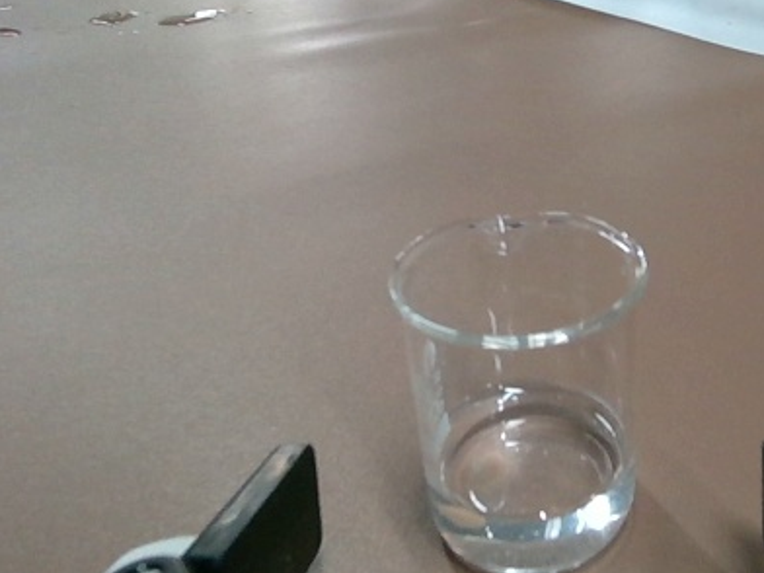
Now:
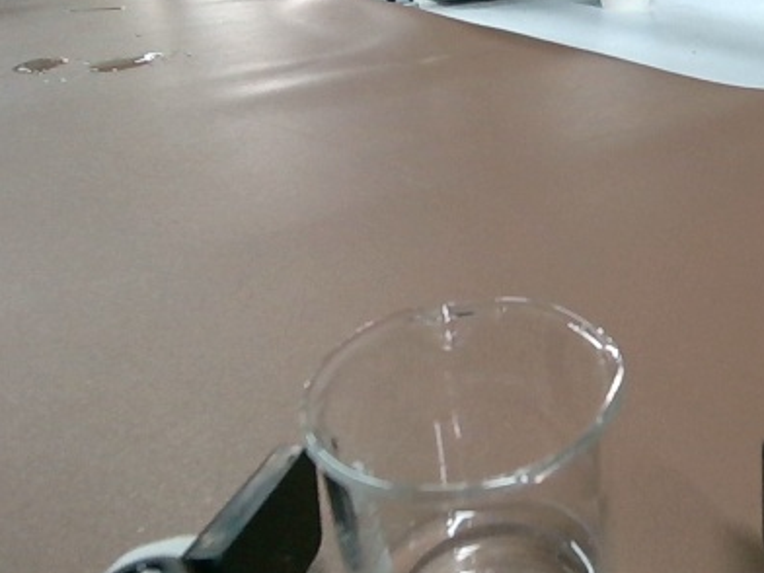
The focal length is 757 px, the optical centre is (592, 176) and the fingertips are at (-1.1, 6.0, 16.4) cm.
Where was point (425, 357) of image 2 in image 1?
[484, 259]
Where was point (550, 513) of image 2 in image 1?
[581, 398]
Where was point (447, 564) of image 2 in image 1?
[495, 433]
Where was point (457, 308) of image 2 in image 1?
[510, 221]
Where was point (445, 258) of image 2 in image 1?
[487, 201]
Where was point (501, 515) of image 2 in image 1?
[541, 396]
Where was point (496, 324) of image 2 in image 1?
[541, 235]
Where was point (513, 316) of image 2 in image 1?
[556, 228]
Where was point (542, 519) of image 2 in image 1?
[575, 402]
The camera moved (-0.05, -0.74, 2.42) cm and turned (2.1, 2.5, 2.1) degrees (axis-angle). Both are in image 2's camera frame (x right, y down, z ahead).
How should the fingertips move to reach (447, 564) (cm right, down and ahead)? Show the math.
In image 1: (495, 433)
Lens distortion: small
With the camera's turn undone = (495, 433) rotated by (-2.1, -2.5, -2.1) degrees = (470, 470)
Parallax in y = 470 - 564 = -94 px
Pixels from centre = 470 - 176 = 294 px
Depth = (focal length × move down - pixels from centre × move ahead) / parallax = (757 × (-0.74) - 294 × 2.42) / (-94) = (-560.18 - 711.48) / (-94) = -1271.66 / (-94) = 13.5 cm
Right of the camera = (x - centre x) × depth / focal length = (447 - 592) × 13.5 / 757 = -2.6 cm
Down from the camera = (y - centre y) × depth / focal length = (564 - 176) × 13.5 / 757 = 6.9 cm
Offset = (right, down, depth) - fingertips = (-2.6, 6.9, 13.5) - (-1.1, 6.0, 16.4) = (-1.5, 0.9, -2.9) cm
Between the fingers? maybe
